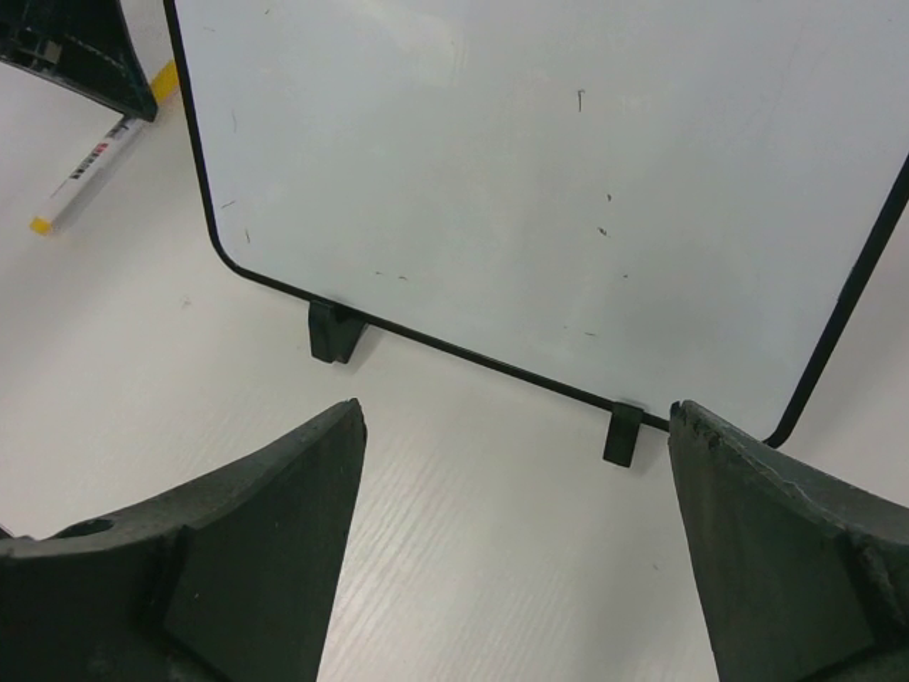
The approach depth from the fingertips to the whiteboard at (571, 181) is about 10.9 cm.
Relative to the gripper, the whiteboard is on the right.
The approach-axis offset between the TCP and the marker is 21.8 cm.
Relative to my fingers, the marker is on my left.
